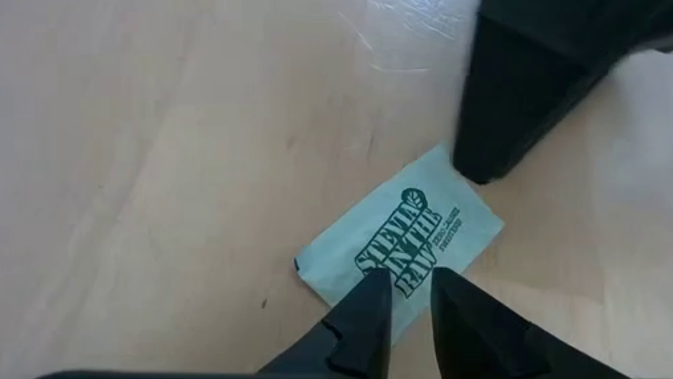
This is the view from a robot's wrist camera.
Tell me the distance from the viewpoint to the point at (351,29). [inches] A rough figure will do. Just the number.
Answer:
6
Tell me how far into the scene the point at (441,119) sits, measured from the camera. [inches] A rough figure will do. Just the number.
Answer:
6
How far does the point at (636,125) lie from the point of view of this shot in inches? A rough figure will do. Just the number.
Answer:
7
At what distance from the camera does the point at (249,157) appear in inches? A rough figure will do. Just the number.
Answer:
5
